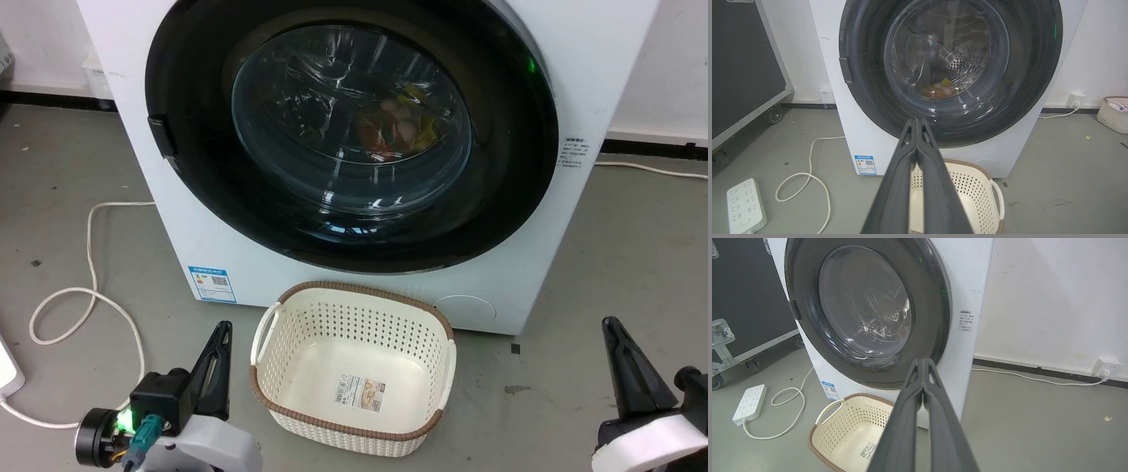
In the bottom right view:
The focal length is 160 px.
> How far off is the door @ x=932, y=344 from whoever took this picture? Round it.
37 cm
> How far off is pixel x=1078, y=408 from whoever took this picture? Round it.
70 cm
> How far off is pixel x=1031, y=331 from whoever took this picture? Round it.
80 cm
